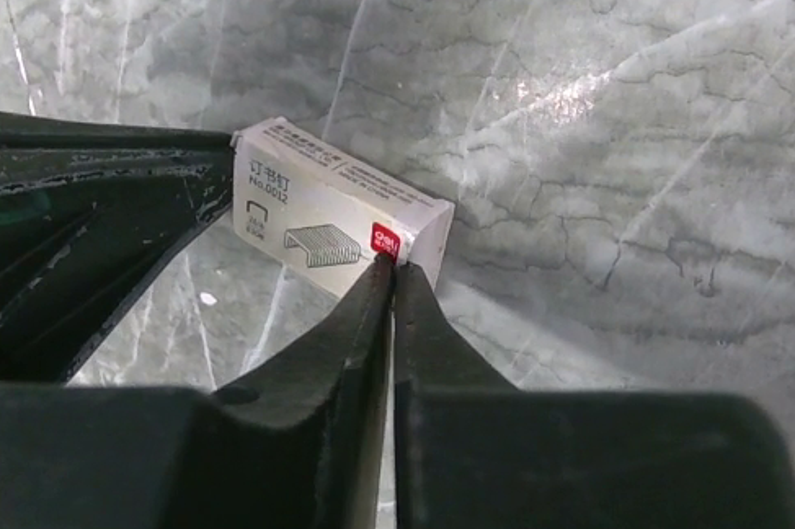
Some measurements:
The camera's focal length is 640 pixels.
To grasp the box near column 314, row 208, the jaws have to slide left.
